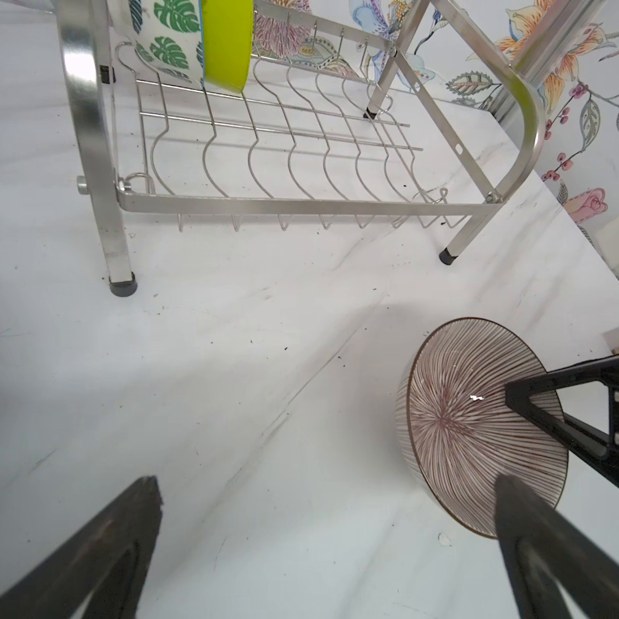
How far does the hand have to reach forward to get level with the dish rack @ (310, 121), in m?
0.411

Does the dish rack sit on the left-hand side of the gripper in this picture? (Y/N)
Y.

